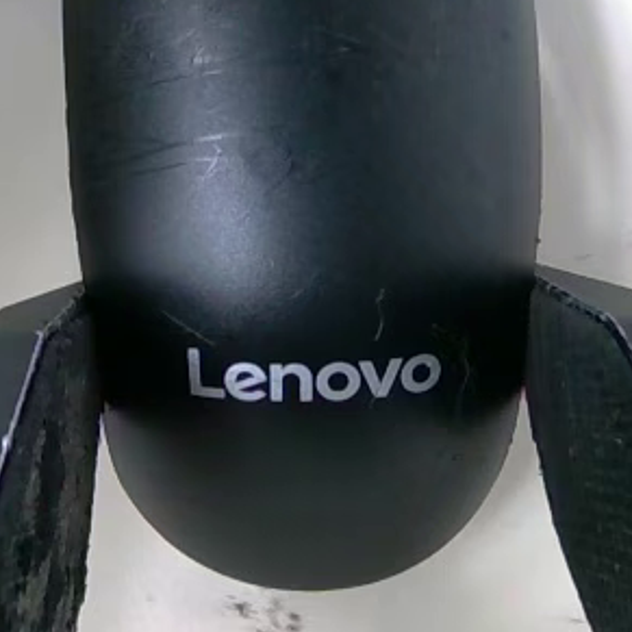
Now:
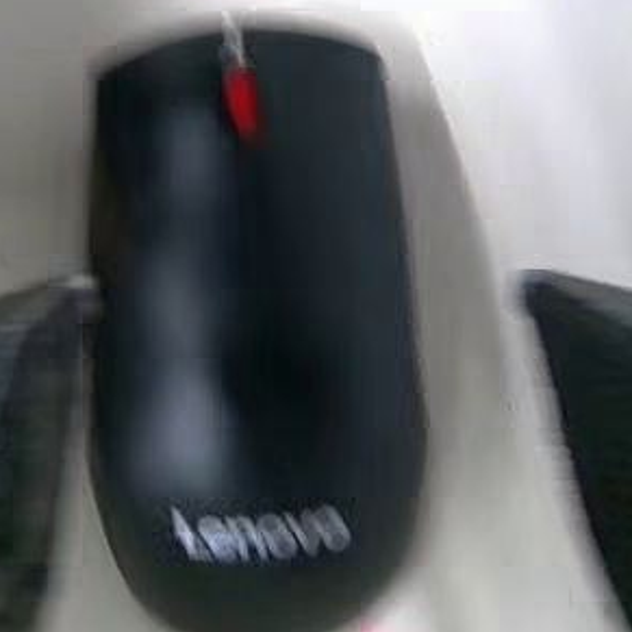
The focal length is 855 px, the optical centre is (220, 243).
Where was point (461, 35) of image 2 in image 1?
out of view
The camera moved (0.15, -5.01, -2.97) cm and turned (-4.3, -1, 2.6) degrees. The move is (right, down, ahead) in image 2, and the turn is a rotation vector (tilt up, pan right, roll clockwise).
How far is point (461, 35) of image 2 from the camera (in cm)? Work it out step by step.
Match in image 1: out of view, so can't triangulate
Depth by eye ≈ 19.1 cm
